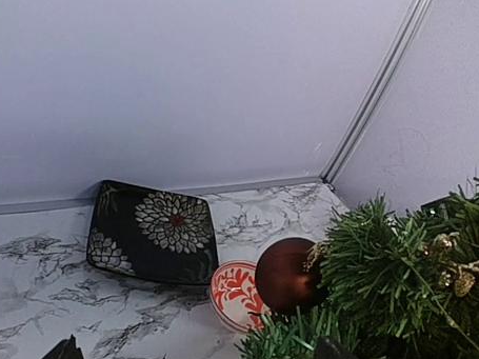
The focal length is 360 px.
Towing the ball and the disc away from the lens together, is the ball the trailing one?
yes
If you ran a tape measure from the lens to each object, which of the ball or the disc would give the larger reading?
the disc
